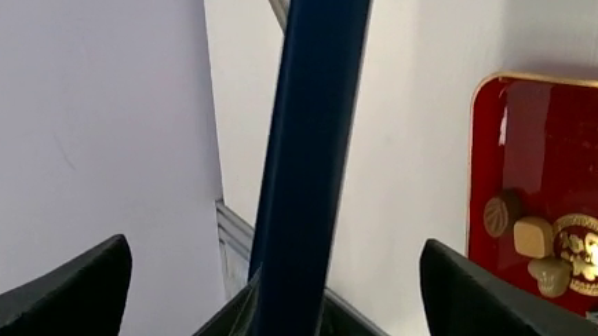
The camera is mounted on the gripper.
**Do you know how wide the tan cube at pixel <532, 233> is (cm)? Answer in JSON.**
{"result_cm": 2.4}

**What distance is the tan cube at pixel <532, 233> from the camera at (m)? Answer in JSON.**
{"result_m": 0.371}

